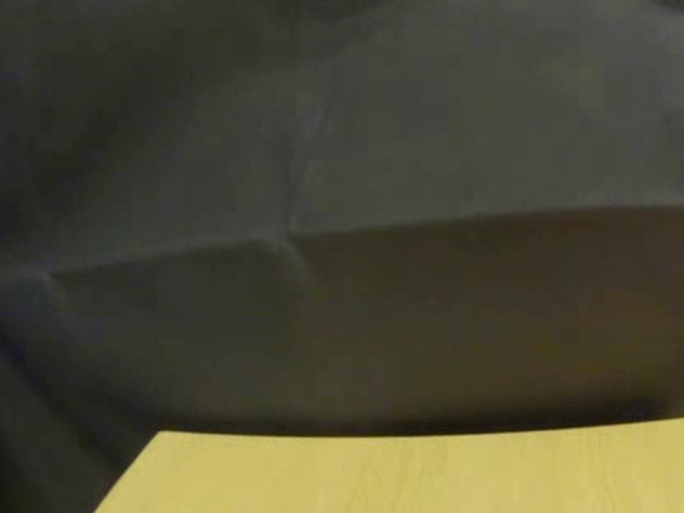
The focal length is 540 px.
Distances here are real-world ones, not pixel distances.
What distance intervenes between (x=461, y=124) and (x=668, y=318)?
213mm

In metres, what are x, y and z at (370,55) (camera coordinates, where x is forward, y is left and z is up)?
(0.350, -0.006, 0.157)

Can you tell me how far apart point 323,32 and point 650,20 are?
22.8 centimetres

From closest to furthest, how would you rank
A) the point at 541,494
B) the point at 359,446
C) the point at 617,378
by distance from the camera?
the point at 541,494, the point at 617,378, the point at 359,446

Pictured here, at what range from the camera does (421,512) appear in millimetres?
302

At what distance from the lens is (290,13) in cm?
36.4

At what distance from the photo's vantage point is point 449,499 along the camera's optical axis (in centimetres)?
30.7

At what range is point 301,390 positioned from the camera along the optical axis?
1.437 feet

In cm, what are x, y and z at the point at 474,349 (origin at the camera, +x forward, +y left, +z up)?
(37.0, -9.5, -7.7)

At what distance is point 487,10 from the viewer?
32.0 centimetres

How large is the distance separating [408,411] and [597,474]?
6.41 inches

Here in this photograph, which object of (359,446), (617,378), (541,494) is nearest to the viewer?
(541,494)

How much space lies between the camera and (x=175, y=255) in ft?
1.478

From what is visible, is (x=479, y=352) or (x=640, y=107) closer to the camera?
(x=640, y=107)

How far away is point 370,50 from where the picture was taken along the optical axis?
1.145ft

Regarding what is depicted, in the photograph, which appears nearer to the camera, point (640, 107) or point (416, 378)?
point (640, 107)

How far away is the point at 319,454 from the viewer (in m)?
0.396

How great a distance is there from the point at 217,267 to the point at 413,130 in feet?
0.657

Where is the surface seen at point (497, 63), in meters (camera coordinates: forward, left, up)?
(0.323, -0.090, 0.148)

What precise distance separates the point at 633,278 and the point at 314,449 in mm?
290

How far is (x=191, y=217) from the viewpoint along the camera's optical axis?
17.06 inches

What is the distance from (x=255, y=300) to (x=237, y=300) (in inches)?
0.72

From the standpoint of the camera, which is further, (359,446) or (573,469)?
(359,446)
